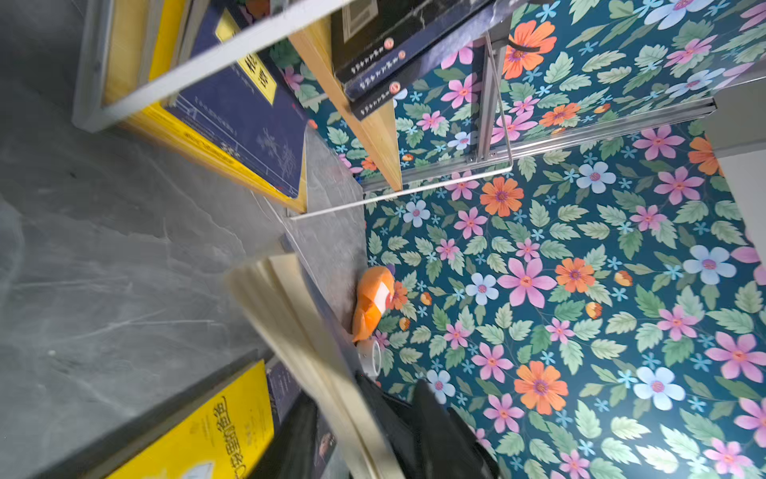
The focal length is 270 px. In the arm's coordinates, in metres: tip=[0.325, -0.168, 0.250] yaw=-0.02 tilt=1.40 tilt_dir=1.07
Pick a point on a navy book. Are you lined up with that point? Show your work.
Navy book: pixel (240, 108)
Where the gripper would land if lowered straight down: left of the picture
Error right in the picture: about 0.007 m
Error up in the picture: about 0.263 m
Picture right, in the arm's axes = (cos(yaw), sin(yaw)) = (cos(-0.02), sin(-0.02)) = (1.000, -0.020)
Picture up, in the arm's axes = (-sin(yaw), cos(yaw)) = (0.020, 1.000)
Move = error right * picture right + error up * picture up = 0.007 * (1.000, -0.020) + 0.263 * (0.020, 1.000) = (0.012, 0.263) m
Target = tip + move = (0.325, -0.168) + (0.012, 0.263) = (0.337, 0.095) m
Distance to move = sqrt(0.012^2 + 0.263^2) = 0.263 m
Lined up (within 0.02 m)? 0.263 >= 0.02, so no
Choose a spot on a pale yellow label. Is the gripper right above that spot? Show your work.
Pale yellow label: pixel (224, 27)
Where the gripper would land if lowered straight down: left of the picture
Error right in the picture: about -0.047 m, after correcting for the viewing angle (in raw pixels, the point is right of the landing spot)
Error up in the picture: about 0.302 m
Picture right, in the arm's axes = (cos(yaw), sin(yaw)) = (cos(-0.02), sin(-0.02)) = (1.000, -0.020)
Picture up, in the arm's axes = (-sin(yaw), cos(yaw)) = (0.020, 1.000)
Move = error right * picture right + error up * picture up = -0.047 * (1.000, -0.020) + 0.302 * (0.020, 1.000) = (-0.041, 0.303) m
Target = tip + move = (0.325, -0.168) + (-0.041, 0.303) = (0.284, 0.135) m
Distance to move = sqrt((-0.041)^2 + 0.303^2) = 0.306 m
Lined up (within 0.02 m)? 0.306 >= 0.02, so no
